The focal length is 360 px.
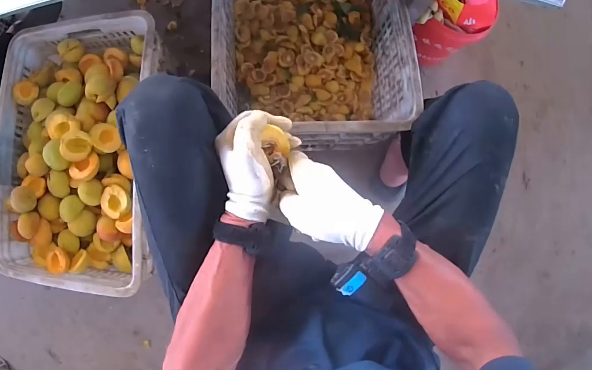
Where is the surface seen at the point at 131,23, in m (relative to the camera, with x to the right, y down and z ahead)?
(-0.299, -0.299, 0.567)

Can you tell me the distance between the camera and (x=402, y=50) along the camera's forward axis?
0.60 m

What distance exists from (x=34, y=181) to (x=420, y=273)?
698 millimetres

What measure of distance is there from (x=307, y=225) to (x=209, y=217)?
0.11 metres

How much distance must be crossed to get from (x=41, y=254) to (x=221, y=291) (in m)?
0.47

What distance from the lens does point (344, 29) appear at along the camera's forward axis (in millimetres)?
749

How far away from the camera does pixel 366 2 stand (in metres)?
0.75

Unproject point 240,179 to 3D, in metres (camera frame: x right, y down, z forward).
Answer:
(-0.060, -0.005, 0.387)

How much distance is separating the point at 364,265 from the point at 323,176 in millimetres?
107

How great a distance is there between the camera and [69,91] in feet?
1.91

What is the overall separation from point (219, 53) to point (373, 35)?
378 mm

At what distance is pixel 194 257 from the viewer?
39.2cm

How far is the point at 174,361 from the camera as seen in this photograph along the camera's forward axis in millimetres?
341

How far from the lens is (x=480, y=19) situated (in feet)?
1.96

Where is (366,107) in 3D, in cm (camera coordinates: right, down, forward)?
(16.3, -17.5, 80.1)

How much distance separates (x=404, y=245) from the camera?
13.75 inches

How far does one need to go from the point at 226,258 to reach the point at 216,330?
82 mm

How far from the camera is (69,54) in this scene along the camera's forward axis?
1.975ft
